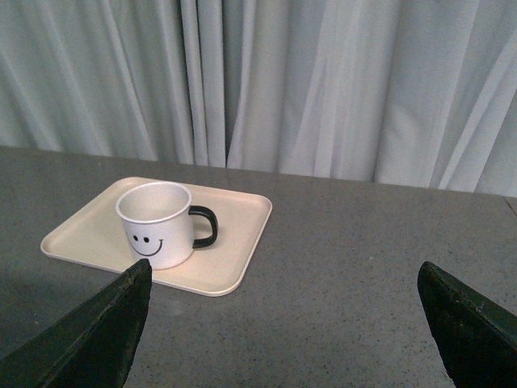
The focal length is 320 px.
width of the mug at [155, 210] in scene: 102 millimetres
